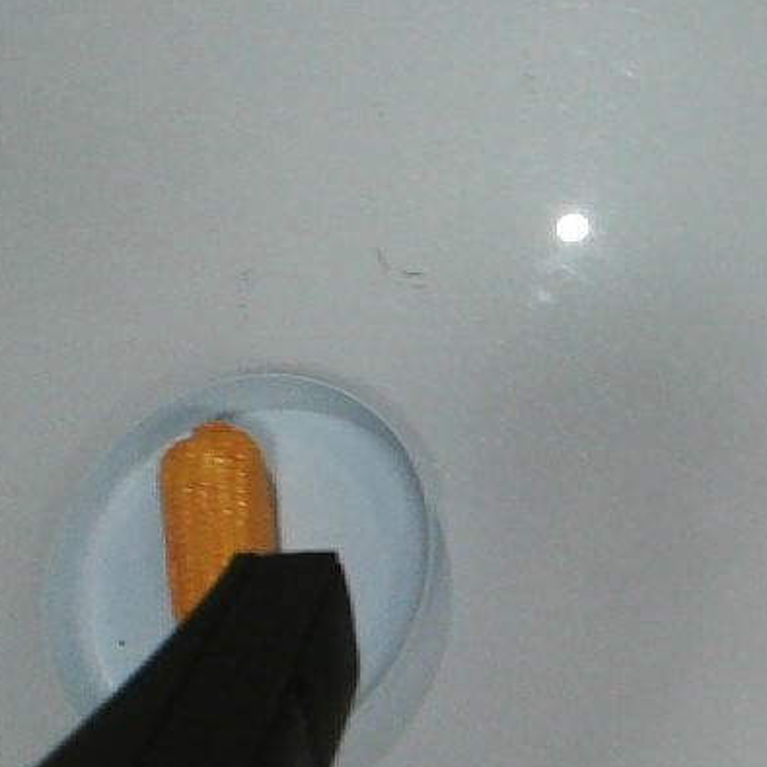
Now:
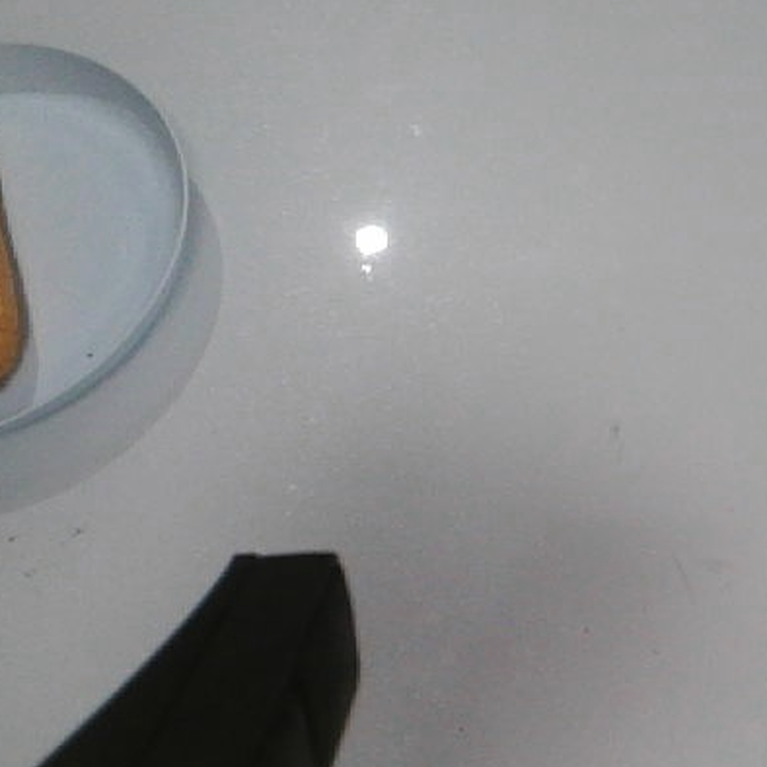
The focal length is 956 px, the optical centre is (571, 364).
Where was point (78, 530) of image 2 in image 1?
out of view
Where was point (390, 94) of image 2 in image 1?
[620, 458]
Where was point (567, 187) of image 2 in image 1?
out of view
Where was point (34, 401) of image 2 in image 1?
hidden
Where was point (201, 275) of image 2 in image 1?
[433, 626]
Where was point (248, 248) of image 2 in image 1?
[475, 604]
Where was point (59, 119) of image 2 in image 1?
[332, 440]
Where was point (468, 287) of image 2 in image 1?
[666, 686]
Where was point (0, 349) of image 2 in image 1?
hidden
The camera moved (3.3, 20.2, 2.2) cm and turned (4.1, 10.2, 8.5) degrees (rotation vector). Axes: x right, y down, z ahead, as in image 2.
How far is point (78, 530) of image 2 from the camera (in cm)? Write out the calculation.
Match in image 1: out of view, so can't triangulate
Depth: about 35.3 cm
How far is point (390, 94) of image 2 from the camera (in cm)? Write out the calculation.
Match in image 1: (620, 458)
Lens distortion: small
With the camera's turn undone = (620, 458) rotated by (-4.1, -10.2, -8.5) degrees = (468, 533)
Disparity in y = 533 - 94 = 439 px
Pixels from centre = 533 - 364 = 169 px
Depth = (focal length * move down - pixels from centre * move ahead) / disparity = (956 * 20.2 - 169 * 2.2) / 439 = (19311.2 - 371.8) / 439 = 18939.4 / 439 = 43.1 cm
